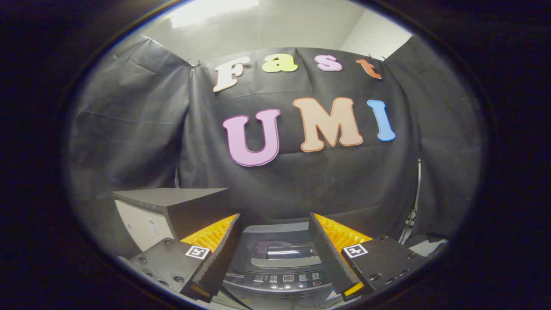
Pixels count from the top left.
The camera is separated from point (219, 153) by 62 cm.
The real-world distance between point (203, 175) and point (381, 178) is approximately 88 cm.
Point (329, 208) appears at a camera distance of 58 cm.
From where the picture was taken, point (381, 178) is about 57 cm away.
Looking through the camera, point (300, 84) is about 64 cm away.
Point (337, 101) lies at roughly 62 cm from the camera.
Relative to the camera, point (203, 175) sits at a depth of 61 cm.
